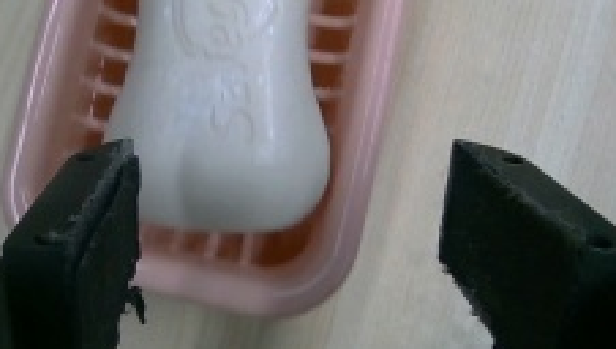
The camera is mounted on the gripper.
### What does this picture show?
A white bar of soap sits in a pink slatted dish on a pale wood-look surface, with two dark gripper fingers at the sides.

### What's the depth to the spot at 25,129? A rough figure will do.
It's 13 centimeters away.

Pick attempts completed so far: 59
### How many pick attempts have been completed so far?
59 pick attempts

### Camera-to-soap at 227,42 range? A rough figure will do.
Roughly 12 centimeters.

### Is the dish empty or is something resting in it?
It isn't empty; a bar of soap is resting in it.

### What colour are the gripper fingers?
Black

